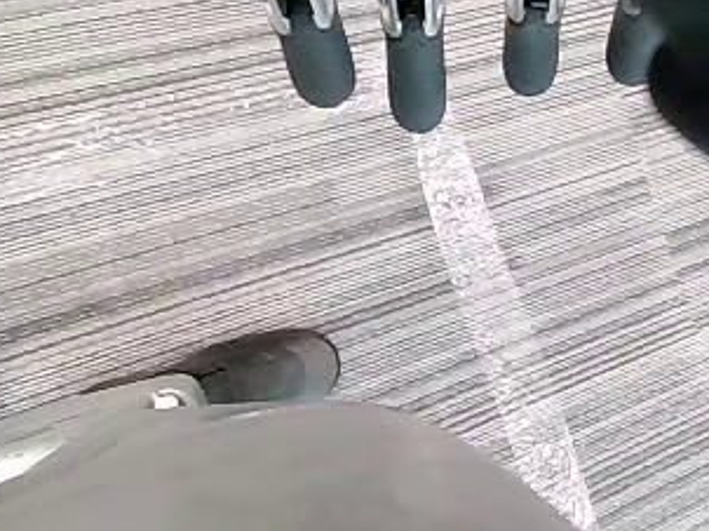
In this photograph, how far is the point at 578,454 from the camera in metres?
0.586

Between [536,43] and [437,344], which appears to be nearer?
[536,43]

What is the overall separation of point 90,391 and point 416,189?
0.268 metres

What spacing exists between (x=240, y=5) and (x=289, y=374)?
0.897 ft

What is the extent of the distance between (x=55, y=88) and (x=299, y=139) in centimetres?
16.6

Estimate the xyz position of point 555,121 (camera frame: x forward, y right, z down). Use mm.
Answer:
(582, 171, -124)

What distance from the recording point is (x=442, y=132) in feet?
1.854

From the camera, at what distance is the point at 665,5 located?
2.13 inches

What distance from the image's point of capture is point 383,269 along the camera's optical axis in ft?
1.818

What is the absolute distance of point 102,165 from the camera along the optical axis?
0.531 metres

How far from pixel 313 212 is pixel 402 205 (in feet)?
0.227

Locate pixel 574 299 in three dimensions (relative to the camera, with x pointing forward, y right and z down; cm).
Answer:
(58.4, 18.5, 2.9)

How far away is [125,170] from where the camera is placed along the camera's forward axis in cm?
53.3

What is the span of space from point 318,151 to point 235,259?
0.330 ft

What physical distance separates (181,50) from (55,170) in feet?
0.392

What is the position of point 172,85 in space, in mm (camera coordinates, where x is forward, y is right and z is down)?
(536, -129, -132)

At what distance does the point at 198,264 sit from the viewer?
0.540 meters

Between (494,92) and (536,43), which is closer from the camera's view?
(536,43)

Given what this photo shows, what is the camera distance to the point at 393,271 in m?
0.556

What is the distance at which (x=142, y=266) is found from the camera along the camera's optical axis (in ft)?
1.756

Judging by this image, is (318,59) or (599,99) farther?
(599,99)
